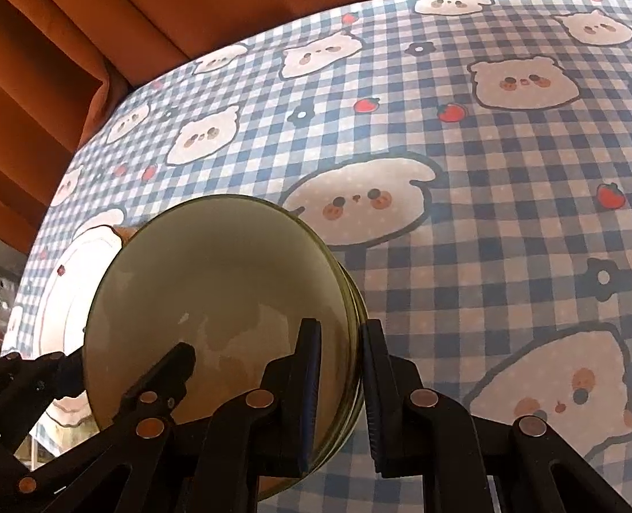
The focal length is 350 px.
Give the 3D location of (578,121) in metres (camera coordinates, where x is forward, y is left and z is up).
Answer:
(0.206, -0.206, 0.105)

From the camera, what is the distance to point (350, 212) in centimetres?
24.8

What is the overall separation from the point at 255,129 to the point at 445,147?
0.188 m

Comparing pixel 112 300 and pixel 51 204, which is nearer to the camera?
pixel 112 300

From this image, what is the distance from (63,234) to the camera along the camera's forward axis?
0.420 meters

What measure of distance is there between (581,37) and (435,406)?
15.75 inches

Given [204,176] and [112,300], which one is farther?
[204,176]

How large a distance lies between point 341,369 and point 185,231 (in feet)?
0.284

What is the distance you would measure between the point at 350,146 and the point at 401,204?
0.247ft

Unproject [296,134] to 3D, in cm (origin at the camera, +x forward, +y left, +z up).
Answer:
(30.8, 1.9, 11.0)

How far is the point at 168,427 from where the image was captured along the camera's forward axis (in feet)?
0.226

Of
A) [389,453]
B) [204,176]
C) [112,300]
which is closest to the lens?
[389,453]

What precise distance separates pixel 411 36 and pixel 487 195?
0.227 meters

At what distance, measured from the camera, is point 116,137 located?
480mm

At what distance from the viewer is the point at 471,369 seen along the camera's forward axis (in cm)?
17.5

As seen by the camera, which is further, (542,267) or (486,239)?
(486,239)

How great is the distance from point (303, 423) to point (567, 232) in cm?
20.1

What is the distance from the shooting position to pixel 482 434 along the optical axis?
66mm

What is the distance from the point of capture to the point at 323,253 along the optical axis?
0.394 feet

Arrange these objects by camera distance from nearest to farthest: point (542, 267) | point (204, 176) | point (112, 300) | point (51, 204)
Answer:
point (112, 300)
point (542, 267)
point (204, 176)
point (51, 204)

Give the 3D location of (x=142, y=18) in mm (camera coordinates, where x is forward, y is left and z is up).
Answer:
(401, 274, 358)

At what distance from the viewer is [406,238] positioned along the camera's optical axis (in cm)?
22.4

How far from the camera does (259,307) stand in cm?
14.6
